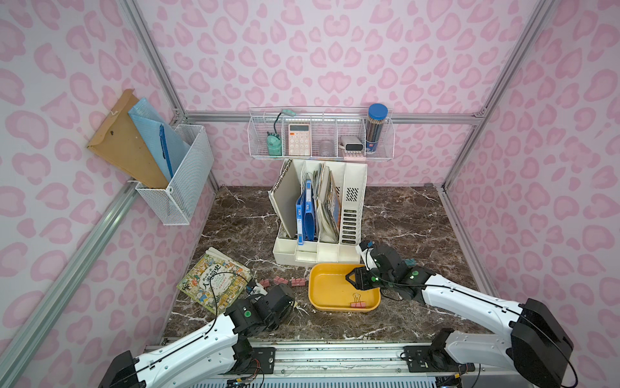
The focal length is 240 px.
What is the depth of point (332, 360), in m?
0.760
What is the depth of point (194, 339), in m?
0.493
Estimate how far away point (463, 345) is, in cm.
59.0
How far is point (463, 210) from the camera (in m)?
1.149
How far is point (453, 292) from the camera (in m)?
0.528
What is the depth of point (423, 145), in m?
1.097
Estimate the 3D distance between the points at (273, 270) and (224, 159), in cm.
58.2
